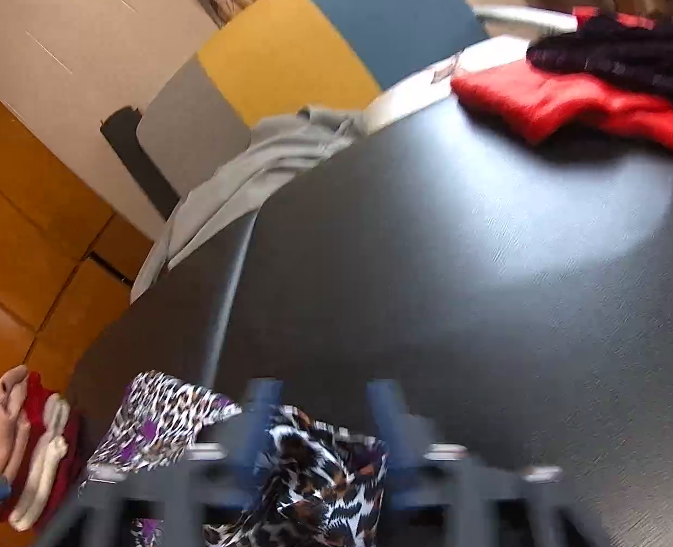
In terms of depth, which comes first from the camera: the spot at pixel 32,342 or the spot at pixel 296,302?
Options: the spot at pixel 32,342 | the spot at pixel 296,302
the spot at pixel 296,302
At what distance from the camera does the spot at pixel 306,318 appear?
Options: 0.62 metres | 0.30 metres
0.30 metres
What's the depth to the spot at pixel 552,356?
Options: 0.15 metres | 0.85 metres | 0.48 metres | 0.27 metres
0.15 metres
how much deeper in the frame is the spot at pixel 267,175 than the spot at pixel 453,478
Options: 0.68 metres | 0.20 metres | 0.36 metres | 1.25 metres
0.68 metres
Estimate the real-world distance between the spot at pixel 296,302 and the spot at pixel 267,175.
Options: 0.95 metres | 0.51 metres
0.51 metres
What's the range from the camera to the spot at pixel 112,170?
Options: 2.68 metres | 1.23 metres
1.23 metres
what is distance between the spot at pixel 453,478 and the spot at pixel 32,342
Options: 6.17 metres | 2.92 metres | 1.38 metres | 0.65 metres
1.38 metres
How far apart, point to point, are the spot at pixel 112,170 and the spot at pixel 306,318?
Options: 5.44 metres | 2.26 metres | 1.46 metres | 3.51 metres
1.46 metres
